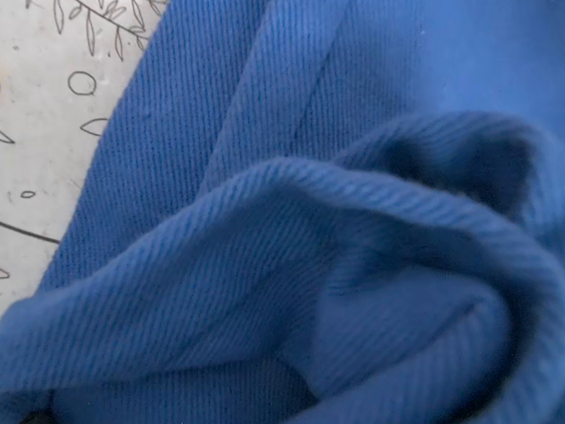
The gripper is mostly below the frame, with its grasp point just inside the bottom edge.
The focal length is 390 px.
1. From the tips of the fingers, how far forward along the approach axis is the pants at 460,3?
The remaining forward travel before the fingers are even with the pants at 460,3 is 55 mm.
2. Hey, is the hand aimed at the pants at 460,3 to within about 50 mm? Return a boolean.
False
